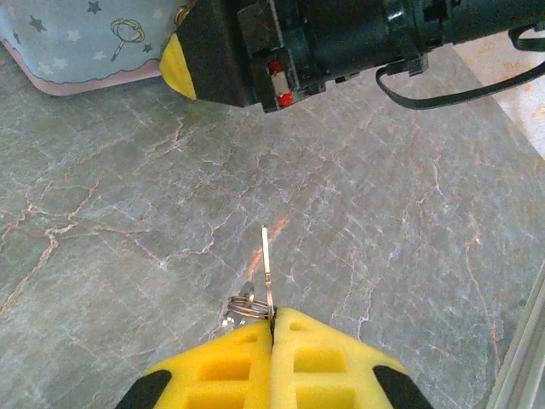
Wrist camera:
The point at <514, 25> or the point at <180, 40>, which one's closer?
Pretty sure it's the point at <514, 25>.
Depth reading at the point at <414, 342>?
Roughly 0.236 m.
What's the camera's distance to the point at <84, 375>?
Estimated at 0.141 m.
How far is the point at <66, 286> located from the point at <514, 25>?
That's roughly 0.214 m.
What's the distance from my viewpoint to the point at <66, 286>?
The depth is 0.152 m.
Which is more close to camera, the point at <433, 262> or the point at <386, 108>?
The closer one is the point at <433, 262>.
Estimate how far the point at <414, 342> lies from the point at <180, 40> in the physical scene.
That's roughly 0.246 m.
